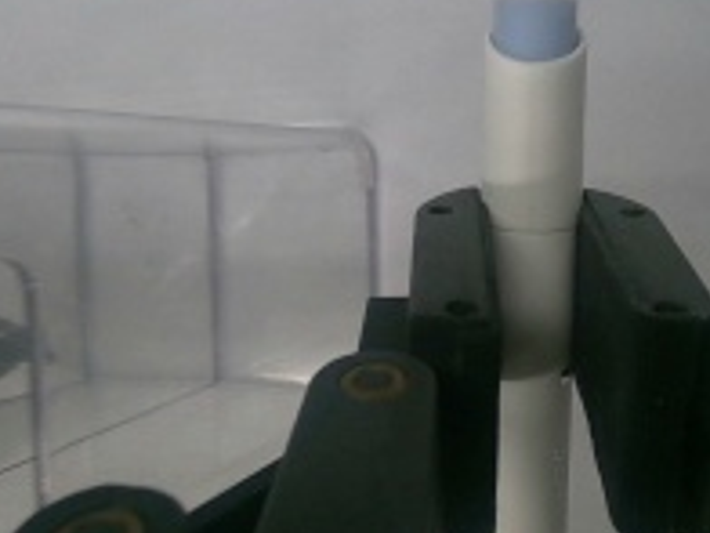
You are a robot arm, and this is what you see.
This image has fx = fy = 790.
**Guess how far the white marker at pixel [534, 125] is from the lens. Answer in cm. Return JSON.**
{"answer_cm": 8.2}

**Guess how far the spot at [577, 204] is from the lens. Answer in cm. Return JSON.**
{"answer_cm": 8.7}

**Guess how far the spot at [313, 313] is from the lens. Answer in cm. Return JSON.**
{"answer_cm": 17.8}

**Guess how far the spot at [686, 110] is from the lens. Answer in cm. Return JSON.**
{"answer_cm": 13.5}

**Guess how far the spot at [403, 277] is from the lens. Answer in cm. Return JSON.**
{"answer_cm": 16.6}

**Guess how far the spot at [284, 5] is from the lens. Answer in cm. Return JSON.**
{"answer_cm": 17.2}

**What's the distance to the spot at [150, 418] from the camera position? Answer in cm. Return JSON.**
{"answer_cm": 20.2}

